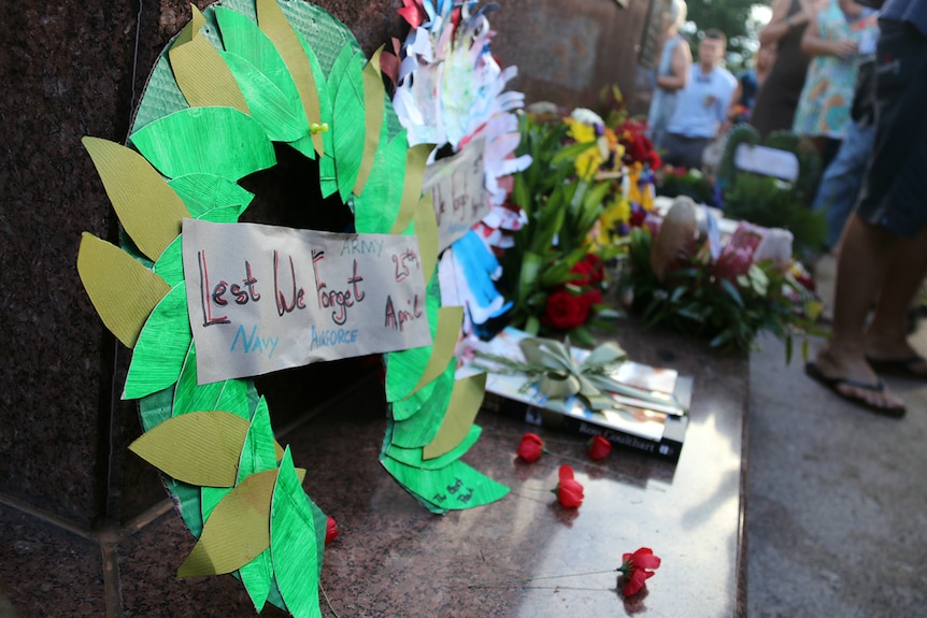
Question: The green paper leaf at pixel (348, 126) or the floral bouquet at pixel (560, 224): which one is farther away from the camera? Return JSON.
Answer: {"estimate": "floral bouquet"}

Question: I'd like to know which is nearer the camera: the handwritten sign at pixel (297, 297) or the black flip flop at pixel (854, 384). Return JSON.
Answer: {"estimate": "handwritten sign"}

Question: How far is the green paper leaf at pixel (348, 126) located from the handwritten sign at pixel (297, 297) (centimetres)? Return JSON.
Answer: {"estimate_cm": 21.0}

